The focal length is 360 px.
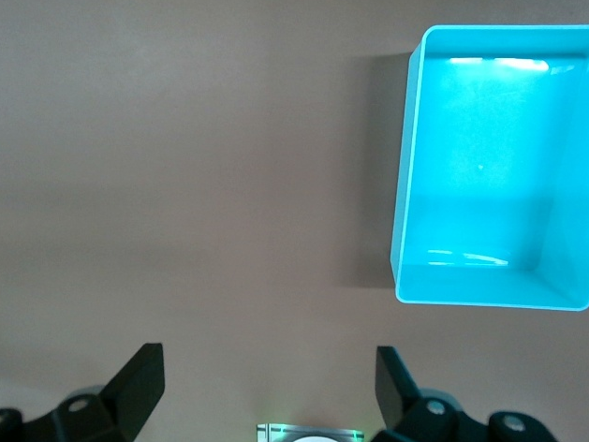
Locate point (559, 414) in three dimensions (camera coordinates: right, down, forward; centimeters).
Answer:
(44.8, 32.7, 60.4)

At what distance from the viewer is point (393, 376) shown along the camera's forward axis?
12.1 cm

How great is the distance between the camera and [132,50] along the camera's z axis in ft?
1.62

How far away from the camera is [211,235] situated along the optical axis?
1.851ft

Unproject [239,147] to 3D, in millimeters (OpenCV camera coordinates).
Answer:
(-79, -106, 522)

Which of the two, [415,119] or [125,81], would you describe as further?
[125,81]

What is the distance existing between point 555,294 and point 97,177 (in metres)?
0.67

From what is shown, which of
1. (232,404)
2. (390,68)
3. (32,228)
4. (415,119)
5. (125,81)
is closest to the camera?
(415,119)

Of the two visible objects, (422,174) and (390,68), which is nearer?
(390,68)

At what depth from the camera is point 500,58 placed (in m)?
0.46

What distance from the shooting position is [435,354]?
0.59m

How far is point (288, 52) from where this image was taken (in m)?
0.48

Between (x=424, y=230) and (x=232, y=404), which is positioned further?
(x=232, y=404)

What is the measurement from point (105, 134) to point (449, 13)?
50.0 cm

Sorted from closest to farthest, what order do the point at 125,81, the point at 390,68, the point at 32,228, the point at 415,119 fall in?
the point at 415,119 < the point at 390,68 < the point at 125,81 < the point at 32,228

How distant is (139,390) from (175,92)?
46.4cm

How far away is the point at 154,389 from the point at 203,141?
0.43 metres

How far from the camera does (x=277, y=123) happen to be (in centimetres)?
50.8

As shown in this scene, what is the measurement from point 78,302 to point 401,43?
648 mm

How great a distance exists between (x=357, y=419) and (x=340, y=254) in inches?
12.55

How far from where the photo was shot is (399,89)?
482mm

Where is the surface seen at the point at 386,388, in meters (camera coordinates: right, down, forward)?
(0.033, 0.060, 0.129)

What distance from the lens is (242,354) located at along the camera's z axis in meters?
0.62
